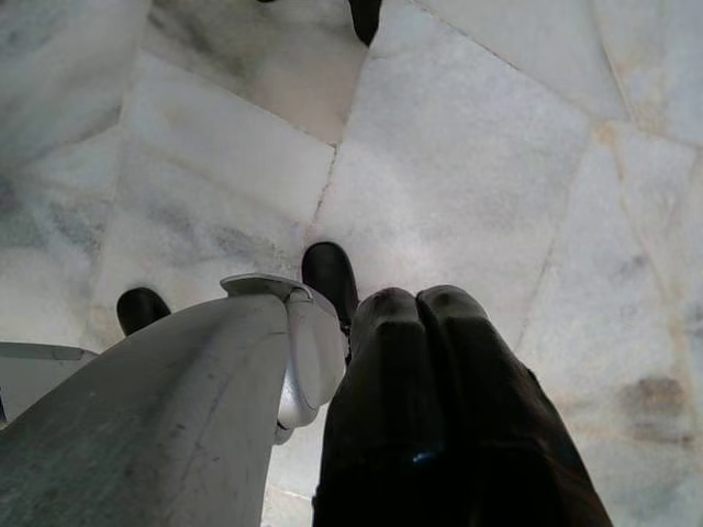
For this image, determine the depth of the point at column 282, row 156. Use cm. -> approx. 62.6 centimetres
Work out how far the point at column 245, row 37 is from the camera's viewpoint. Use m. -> approx. 0.620 metres
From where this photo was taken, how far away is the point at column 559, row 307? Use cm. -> approx. 63.3 centimetres
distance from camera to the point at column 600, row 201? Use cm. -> approx. 62.3 centimetres
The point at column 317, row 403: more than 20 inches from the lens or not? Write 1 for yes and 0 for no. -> 0
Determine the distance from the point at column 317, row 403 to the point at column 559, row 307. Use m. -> approx. 0.470 metres
